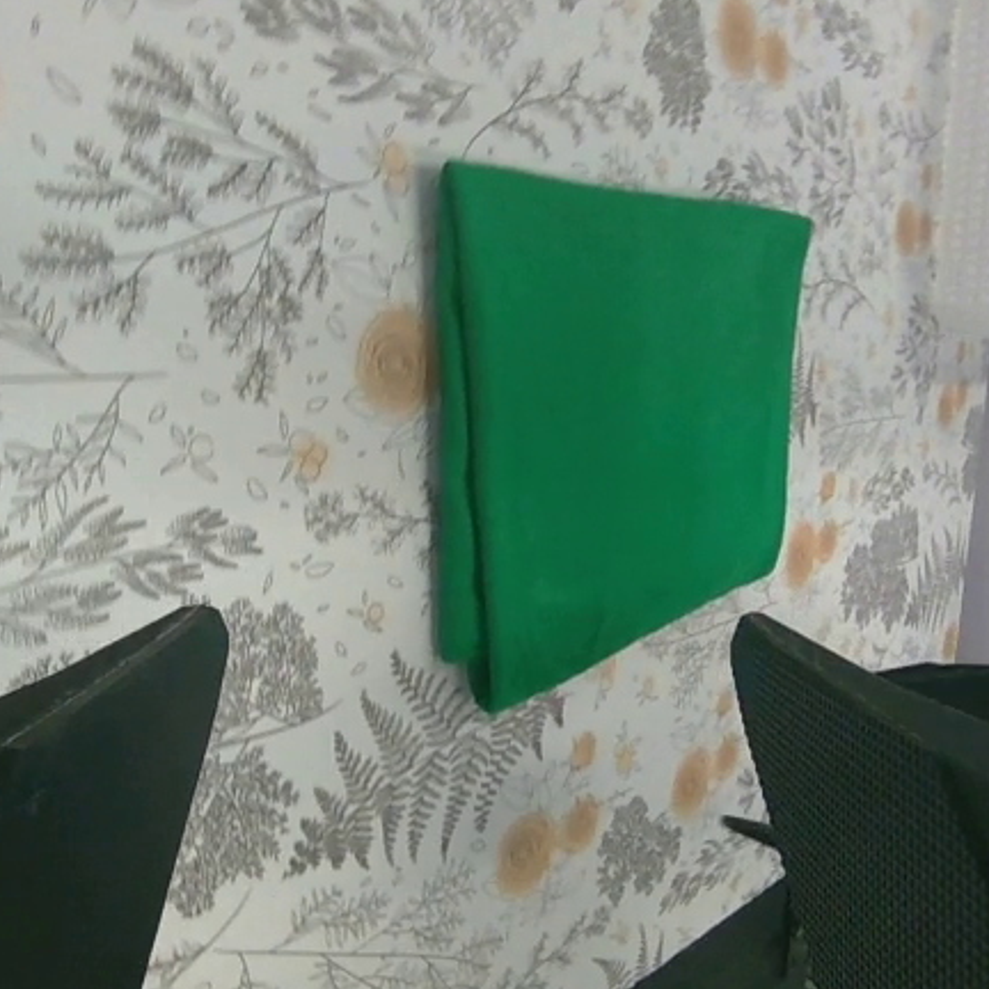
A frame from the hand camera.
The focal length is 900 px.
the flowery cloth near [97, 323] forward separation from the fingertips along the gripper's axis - 4.8 in
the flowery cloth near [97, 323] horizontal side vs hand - left
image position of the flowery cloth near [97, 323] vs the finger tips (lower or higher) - higher
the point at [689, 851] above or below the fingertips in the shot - below
